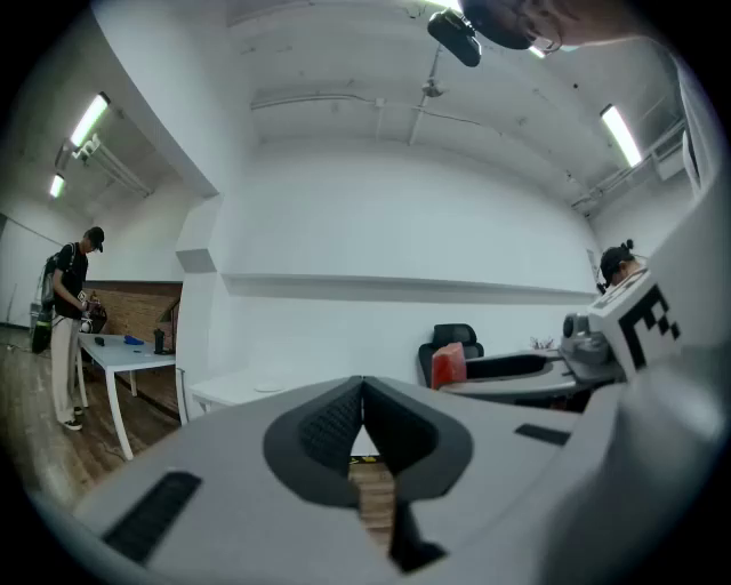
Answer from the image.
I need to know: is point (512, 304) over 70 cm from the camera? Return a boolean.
True
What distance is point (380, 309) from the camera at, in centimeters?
Maybe 129.3 cm.
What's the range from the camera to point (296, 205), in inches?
50.0 in.
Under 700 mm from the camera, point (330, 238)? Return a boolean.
False
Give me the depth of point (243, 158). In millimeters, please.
The depth is 1249 mm.
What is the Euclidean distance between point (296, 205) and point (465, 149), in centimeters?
~202.0 cm
